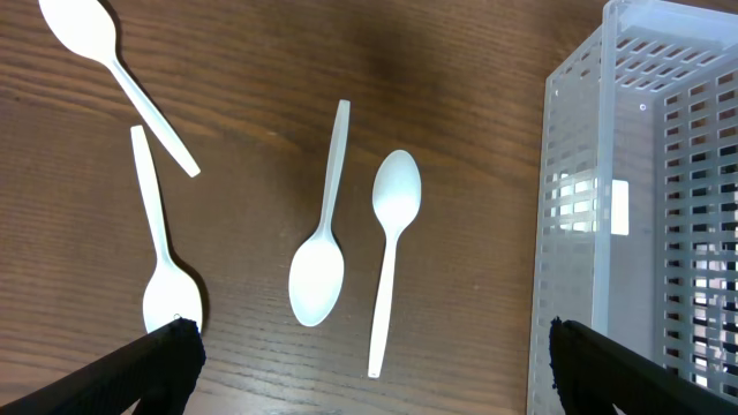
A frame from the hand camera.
If this photo were printed on thin paper, held up to a light and viewed from the back, on which side would the white plastic spoon located at (77,17) be: right or left? Answer: right
Suppose the planner flips the frame vertically. Which side, right or left, holds the white container located at (637,241)? Answer: right
